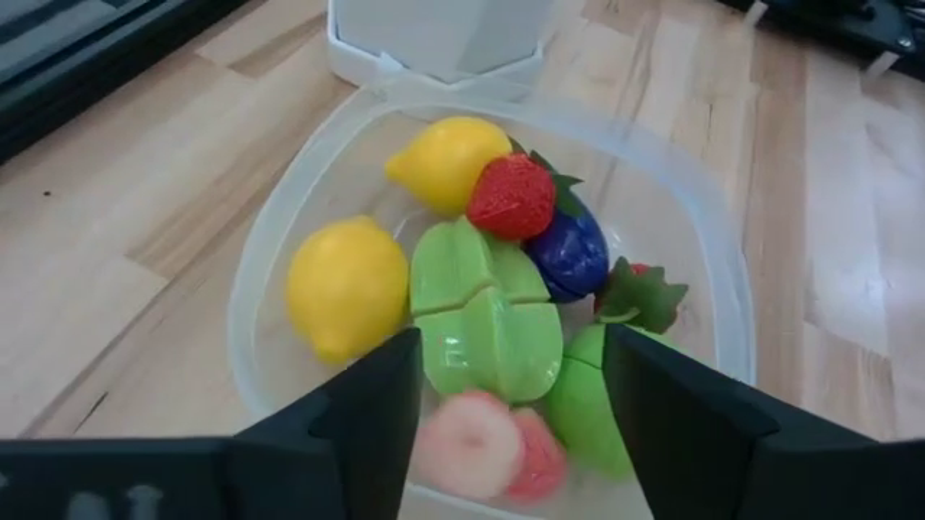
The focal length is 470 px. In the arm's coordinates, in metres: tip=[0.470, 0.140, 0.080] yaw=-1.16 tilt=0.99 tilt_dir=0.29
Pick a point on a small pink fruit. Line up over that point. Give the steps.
Small pink fruit: at (470, 449)
Spot straight below the gripper: (482, 396)
Gap right in the image ≈ -0.004 m
Gap up in the image ≈ -0.016 m
Image right, in the arm's axes = (cos(yaw), sin(yaw)) = (cos(-1.16), sin(-1.16)) = (0.399, -0.917)
Image up, in the arm's axes = (-sin(yaw), cos(yaw)) = (0.917, 0.399)
Move = gap right × image right + gap up × image up = -0.004 × (0.399, -0.917) + (-0.016) × (0.917, 0.399) = (-0.016, -0.003) m
New position = tip + move = (0.470, 0.140) + (-0.016, -0.003) = (0.454, 0.137) m
Length of the move = √((-0.016)² + (-0.003)²) = 0.016 m
Lined up to begin with (within 0.02 m)? 0.016 < 0.02, so yes
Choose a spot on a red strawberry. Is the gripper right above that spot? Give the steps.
Red strawberry: at (512, 202)
Spot straight below the gripper: (482, 396)
Gap right in the image ≈ 0.009 m
Gap up in the image ≈ 0.063 m
Image right, in the arm's axes = (cos(yaw), sin(yaw)) = (cos(-1.16), sin(-1.16)) = (0.399, -0.917)
Image up, in the arm's axes = (-sin(yaw), cos(yaw)) = (0.917, 0.399)
Move = gap right × image right + gap up × image up = 0.009 × (0.399, -0.917) + 0.063 × (0.917, 0.399) = (0.061, 0.017) m
New position = tip + move = (0.470, 0.140) + (0.061, 0.017) = (0.531, 0.157) m
Length of the move = √(0.061² + 0.017²) = 0.063 m
Lined up (within 0.02 m)? 0.063 ≥ 0.02, so no
